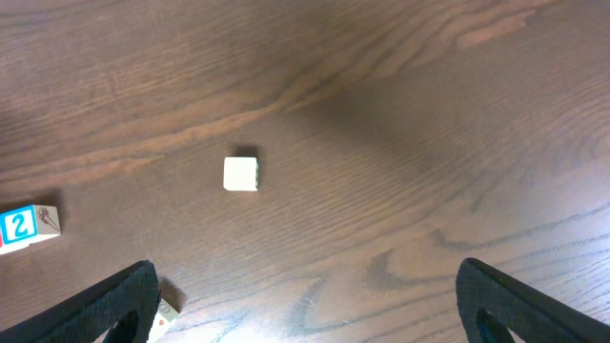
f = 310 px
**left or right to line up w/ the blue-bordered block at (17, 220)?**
Left.

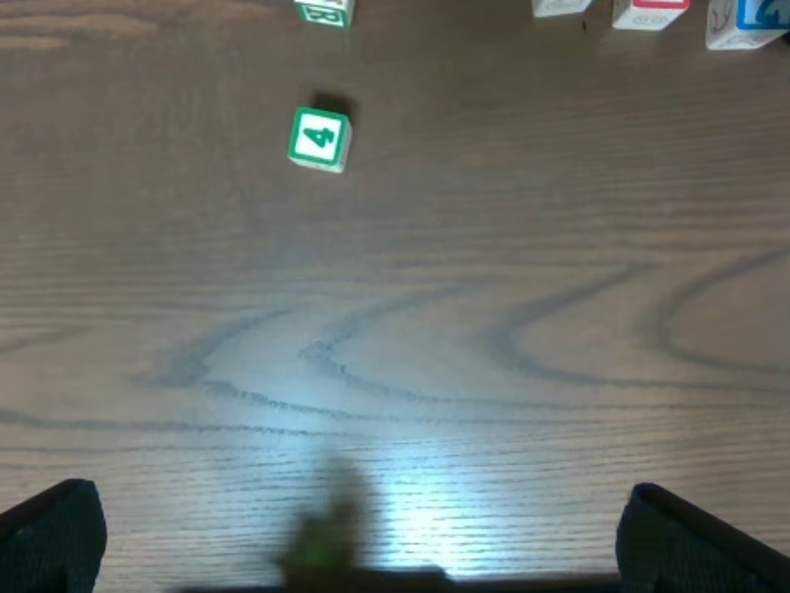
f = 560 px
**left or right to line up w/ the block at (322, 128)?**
Left.

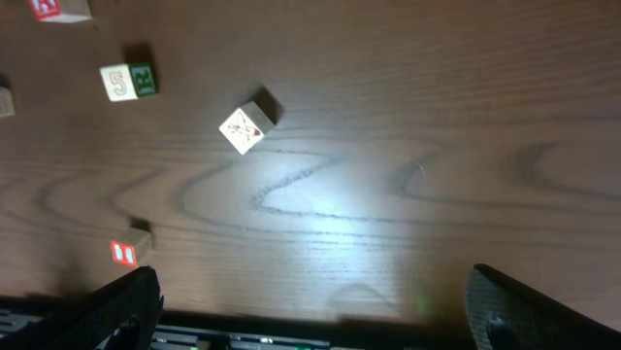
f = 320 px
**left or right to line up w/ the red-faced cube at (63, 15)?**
Left.

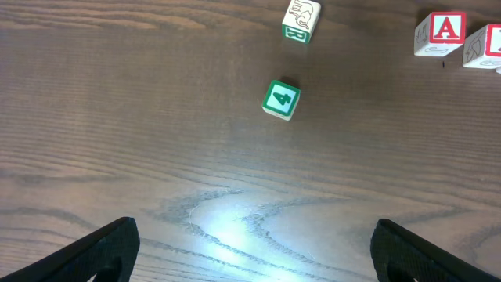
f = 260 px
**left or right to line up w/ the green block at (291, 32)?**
Right.

